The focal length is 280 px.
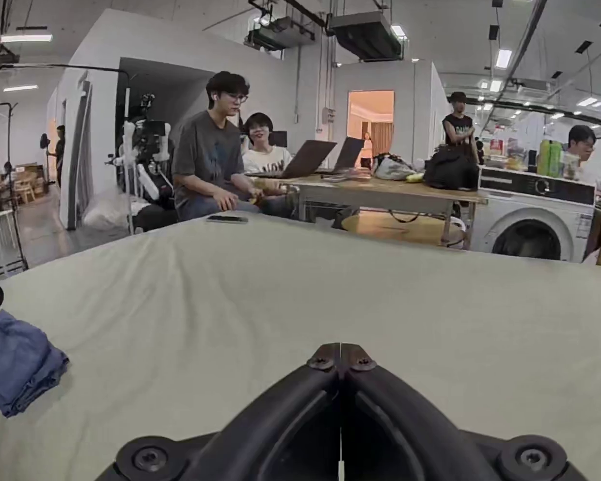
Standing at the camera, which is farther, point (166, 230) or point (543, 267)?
point (166, 230)

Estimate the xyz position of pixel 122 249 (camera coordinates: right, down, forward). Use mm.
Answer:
(-546, 33, 742)

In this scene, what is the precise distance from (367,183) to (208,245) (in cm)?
68.7

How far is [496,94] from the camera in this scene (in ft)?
18.80

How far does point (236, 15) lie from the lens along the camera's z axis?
465.5cm

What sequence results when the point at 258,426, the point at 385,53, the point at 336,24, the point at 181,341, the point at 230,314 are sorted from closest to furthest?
the point at 258,426 → the point at 181,341 → the point at 230,314 → the point at 336,24 → the point at 385,53

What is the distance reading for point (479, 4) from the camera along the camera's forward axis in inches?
158.68

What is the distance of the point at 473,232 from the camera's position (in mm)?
1059

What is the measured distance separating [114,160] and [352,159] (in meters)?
2.75

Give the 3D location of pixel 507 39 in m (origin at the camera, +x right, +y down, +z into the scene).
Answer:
(5.503, -5.590, 4.687)

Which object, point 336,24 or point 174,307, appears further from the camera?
point 336,24

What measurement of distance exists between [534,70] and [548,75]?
20.04 inches

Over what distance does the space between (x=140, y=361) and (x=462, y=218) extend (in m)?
1.28

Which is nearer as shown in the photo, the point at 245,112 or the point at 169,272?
the point at 169,272

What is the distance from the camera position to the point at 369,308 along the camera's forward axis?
50.0cm

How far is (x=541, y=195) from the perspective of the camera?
841 mm

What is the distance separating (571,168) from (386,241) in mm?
1023

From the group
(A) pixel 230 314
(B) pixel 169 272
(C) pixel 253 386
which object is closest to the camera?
(C) pixel 253 386

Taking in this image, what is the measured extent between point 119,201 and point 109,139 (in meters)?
0.86

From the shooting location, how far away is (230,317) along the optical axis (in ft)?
1.54

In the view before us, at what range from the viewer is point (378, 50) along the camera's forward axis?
15.165 ft

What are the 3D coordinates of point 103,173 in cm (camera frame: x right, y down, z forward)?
(-262.8, -82.3, 300.5)

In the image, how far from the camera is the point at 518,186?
894 mm
